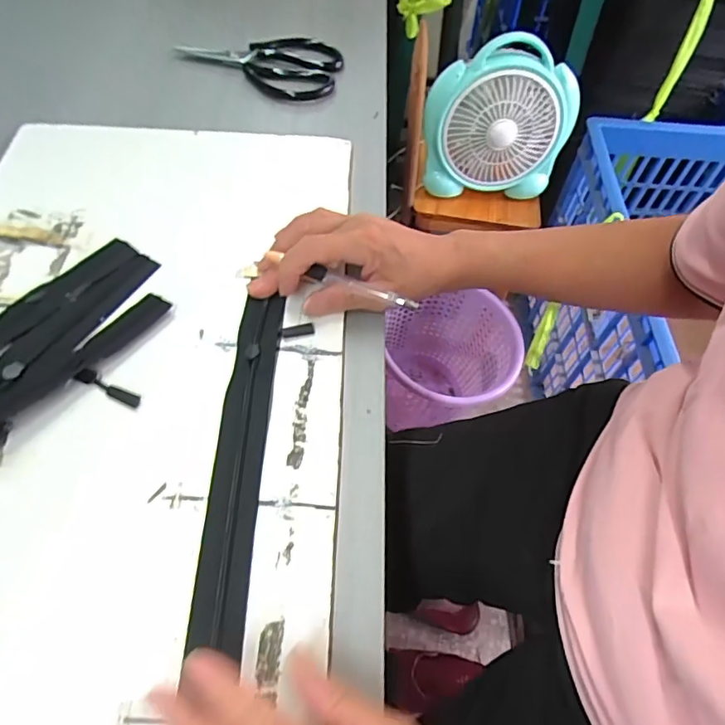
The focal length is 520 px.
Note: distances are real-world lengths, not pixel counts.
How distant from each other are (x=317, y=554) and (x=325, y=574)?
1.2cm

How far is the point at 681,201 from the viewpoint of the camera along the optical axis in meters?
1.09

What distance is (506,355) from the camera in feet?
3.21

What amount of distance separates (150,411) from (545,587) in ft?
1.22

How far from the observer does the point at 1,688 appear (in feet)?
0.88

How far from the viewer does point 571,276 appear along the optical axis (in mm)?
412

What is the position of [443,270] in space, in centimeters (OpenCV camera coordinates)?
(6.1, -7.0, 39.8)

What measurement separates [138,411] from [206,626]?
0.474 ft

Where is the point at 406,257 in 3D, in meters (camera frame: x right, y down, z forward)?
(0.033, -0.078, 0.389)

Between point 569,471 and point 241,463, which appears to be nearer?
point 241,463

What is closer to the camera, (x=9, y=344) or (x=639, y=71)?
(x=9, y=344)

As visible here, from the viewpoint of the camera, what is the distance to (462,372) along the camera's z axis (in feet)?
3.97

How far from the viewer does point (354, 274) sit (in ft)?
1.28

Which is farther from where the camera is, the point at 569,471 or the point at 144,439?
the point at 569,471

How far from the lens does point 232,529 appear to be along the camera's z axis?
0.32 metres

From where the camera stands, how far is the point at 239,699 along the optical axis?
0.23m

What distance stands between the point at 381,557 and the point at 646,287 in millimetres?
292

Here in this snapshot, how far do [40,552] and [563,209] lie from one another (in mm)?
1062

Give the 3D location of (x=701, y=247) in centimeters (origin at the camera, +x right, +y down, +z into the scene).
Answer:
(20.5, -7.0, 31.7)

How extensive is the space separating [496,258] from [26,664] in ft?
1.28

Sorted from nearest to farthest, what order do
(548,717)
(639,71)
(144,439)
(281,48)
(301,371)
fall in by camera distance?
1. (144,439)
2. (301,371)
3. (548,717)
4. (281,48)
5. (639,71)

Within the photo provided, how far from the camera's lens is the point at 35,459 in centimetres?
33.1

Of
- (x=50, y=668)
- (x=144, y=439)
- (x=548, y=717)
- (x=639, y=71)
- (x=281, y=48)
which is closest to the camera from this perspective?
(x=50, y=668)
